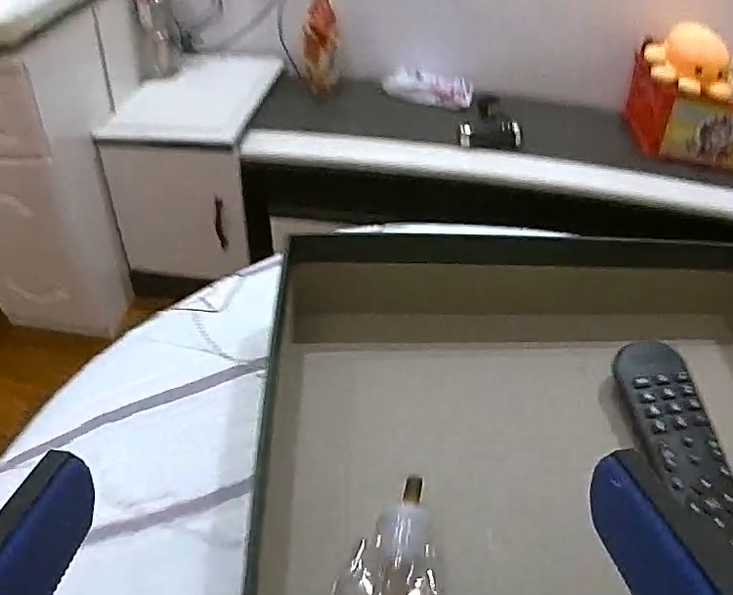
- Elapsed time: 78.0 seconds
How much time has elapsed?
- The elapsed time is 78.0 seconds.
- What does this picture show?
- It shows a gripper's view of an open box on a marble-patterned table, with a remote control and a clear object inside and a low cabinet in the background.
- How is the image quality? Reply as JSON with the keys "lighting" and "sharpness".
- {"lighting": "bright enough to see the scene clearly", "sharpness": "somewhat soft and blurry"}
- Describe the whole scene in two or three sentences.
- An open box with a dark rim and a beige inside rests on a white marble-patterned table, holding a black remote control and a clear object with a brown tip. Behind it is a low cabinet with a dark top, where an orange plush toy sits on a red box among a few other items. Two blue and black gripper fingers show at the lower left and right.
- Judging from the image, how far is the round table @ (154, 448) from pixel (160, 330)? Measure in cm. Use a full sentence.
- The distance of the round table @ (154, 448) from pixel (160, 330) is about 7.9 cm.
- How far does pixel (189, 355) lie from the point of view of this shot? Measure in cm. Use a full sentence.
- In this image, the depth of pixel (189, 355) is roughly 31.1 cm.
